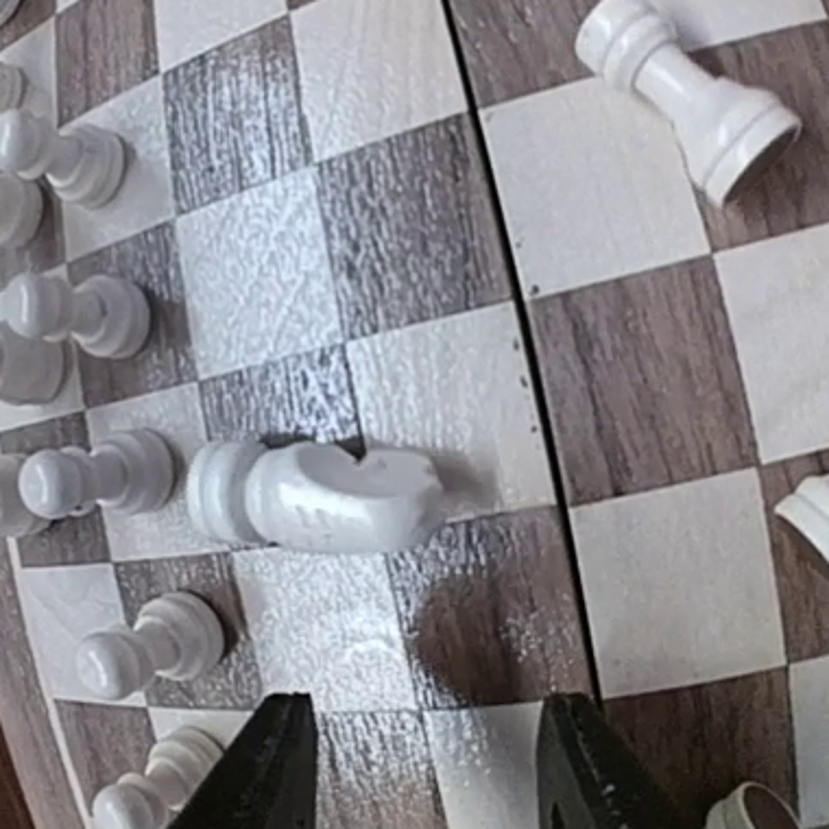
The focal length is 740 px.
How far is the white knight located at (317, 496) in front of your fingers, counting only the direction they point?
I'd say 20 mm.
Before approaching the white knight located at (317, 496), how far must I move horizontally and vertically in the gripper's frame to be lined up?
You'd move 15 mm to the left and 27 mm up.
